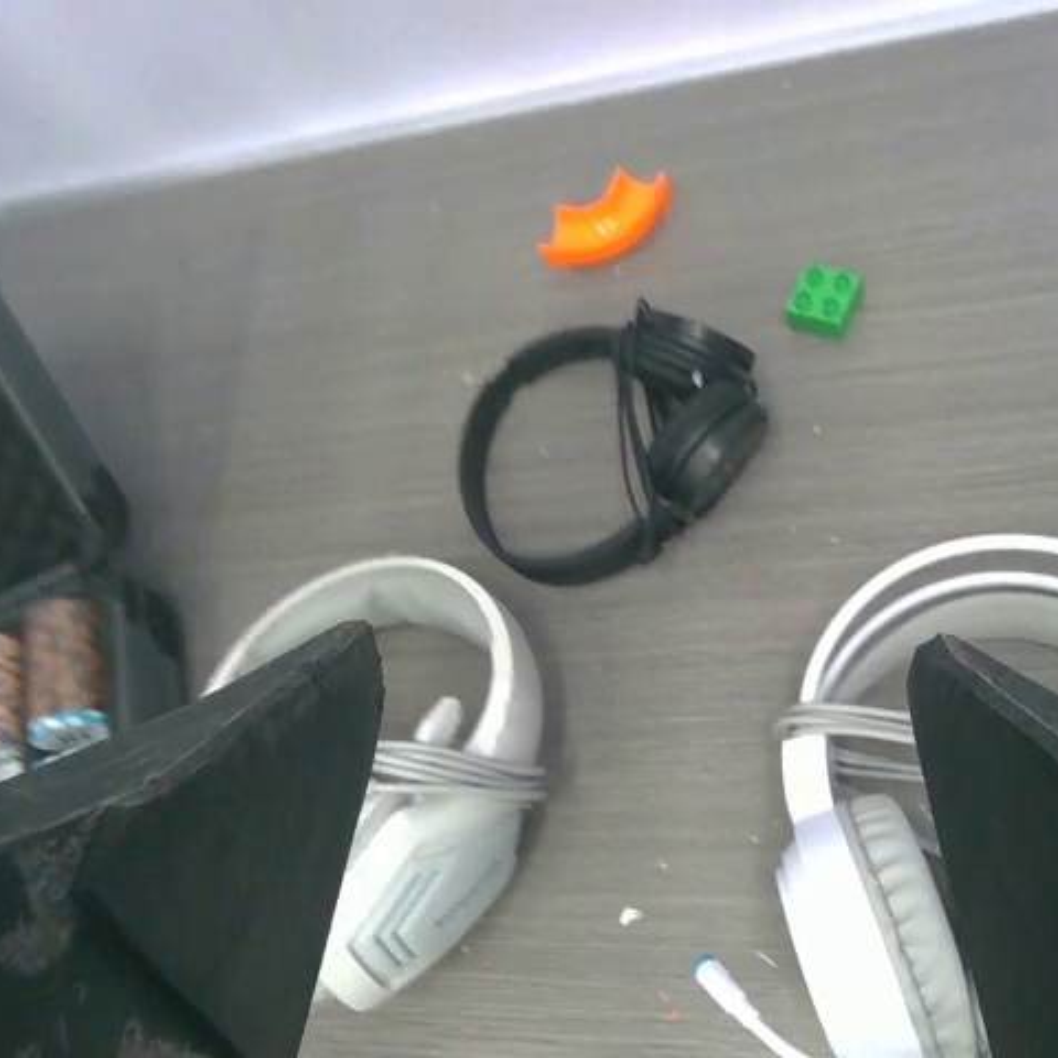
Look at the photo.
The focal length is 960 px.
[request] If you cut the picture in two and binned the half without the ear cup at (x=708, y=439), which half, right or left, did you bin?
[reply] Left
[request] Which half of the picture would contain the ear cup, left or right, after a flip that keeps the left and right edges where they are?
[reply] Right
